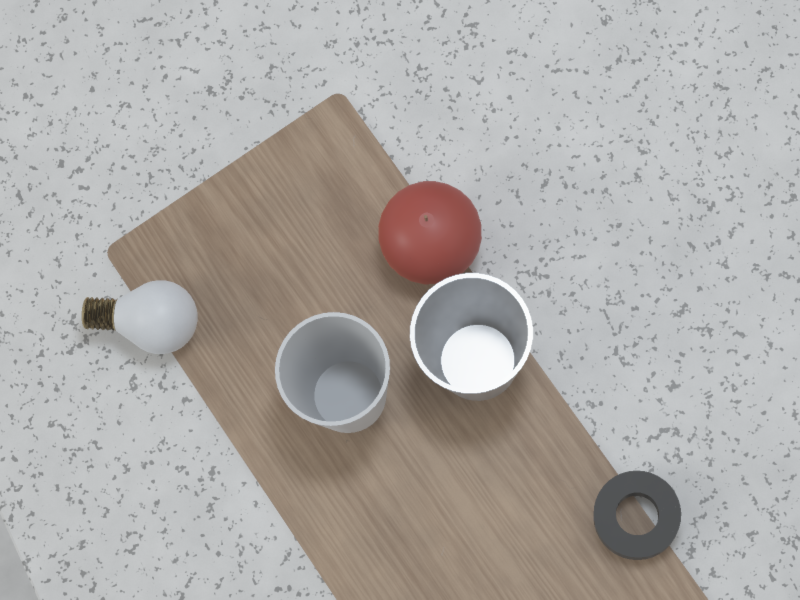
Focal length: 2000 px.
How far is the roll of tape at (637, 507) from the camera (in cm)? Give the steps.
True span ≈ 6.6 cm
Edges: (637, 470), (637, 559)
Span in the image = 559 - 470 = 89 px
Distance = focal length * true span / span in the image = 2000 * 6.6 / 89 = 148.3 cm
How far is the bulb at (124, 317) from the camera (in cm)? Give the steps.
True span ≈ 9.0 cm
Edges: (82, 317), (197, 317)
Span in the image = 197 - 82 = 115 px
Distance = focal length * true span / span in the image = 2000 * 9.0 / 115 = 156.5 cm
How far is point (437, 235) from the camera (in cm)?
150.0
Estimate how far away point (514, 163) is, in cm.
158.5
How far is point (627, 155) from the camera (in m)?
1.579
